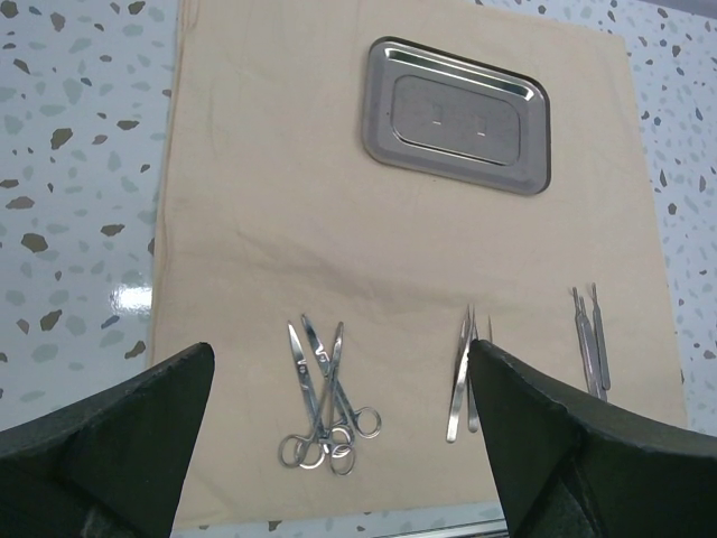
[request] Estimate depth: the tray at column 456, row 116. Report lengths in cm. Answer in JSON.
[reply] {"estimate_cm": 52.6}
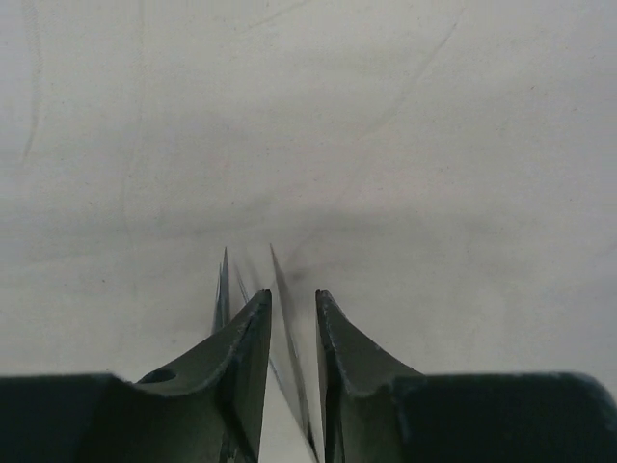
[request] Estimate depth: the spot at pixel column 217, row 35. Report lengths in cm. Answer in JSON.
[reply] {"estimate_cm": 13.9}
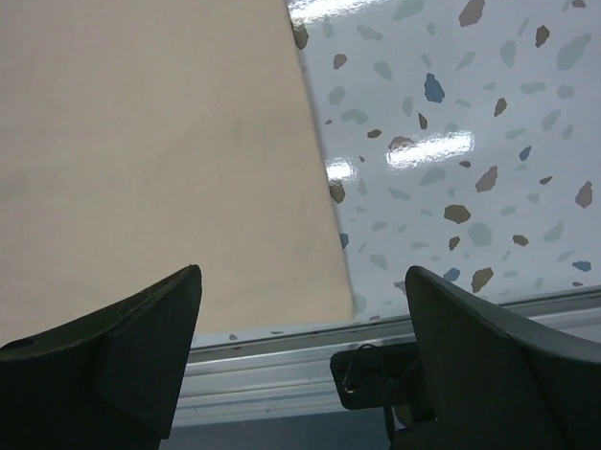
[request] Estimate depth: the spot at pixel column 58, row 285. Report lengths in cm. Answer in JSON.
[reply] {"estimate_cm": 38.2}
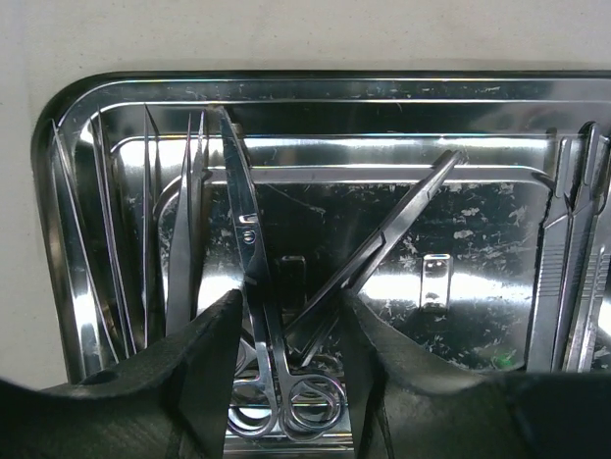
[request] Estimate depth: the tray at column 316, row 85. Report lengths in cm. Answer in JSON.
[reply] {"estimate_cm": 13.8}
